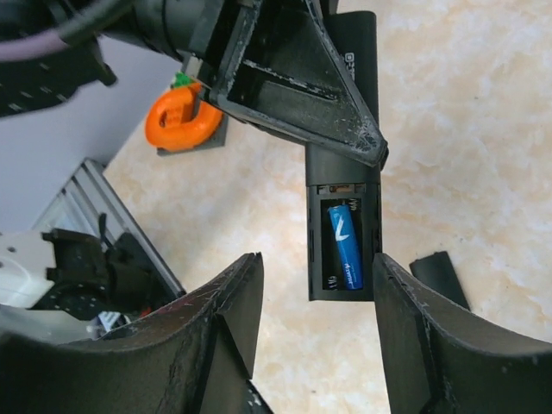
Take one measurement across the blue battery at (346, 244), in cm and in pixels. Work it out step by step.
Real size ≈ 4.2 cm
Endpoints: (338, 206), (357, 289)
Apparent size = √((357 − 338)² + (289 − 206)²) = 85 px
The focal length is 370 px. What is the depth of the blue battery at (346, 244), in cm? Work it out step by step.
Distance from the camera = focal length × real size / apparent size = 370 × 4.2 / 85 = 18.3 cm
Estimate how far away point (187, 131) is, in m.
0.535
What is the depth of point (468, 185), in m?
0.375
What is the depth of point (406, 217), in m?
0.393
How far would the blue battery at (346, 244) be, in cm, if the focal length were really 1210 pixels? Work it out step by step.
Distance from the camera = focal length × real size / apparent size = 1210 × 4.2 / 85 = 59.8 cm
